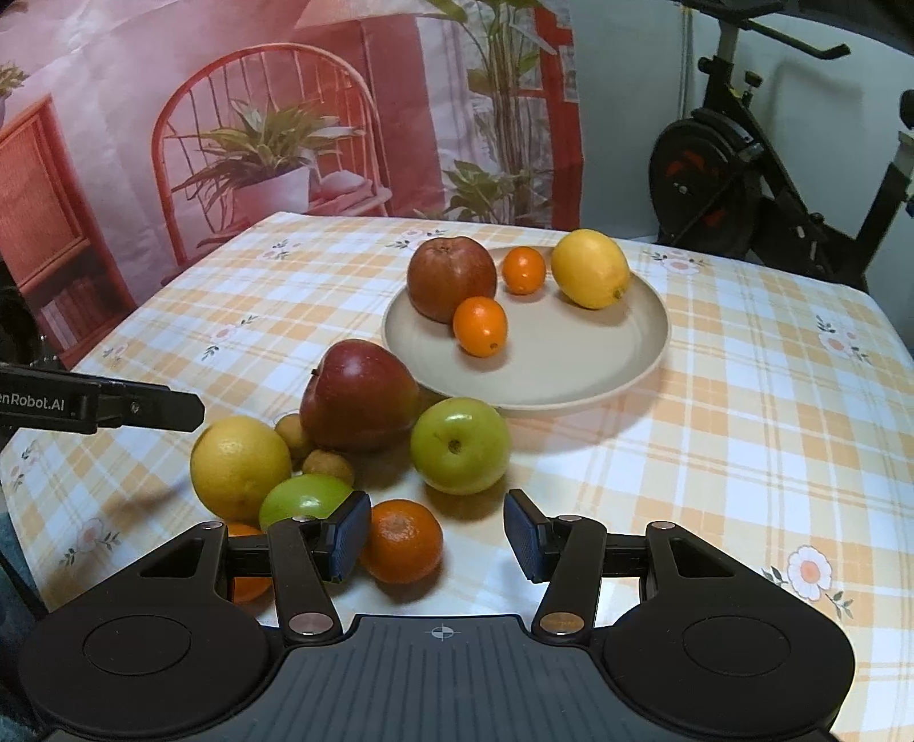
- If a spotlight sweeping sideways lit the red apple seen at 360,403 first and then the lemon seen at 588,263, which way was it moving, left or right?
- right
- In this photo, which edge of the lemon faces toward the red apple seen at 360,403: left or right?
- left
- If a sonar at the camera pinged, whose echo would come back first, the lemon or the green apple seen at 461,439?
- the green apple
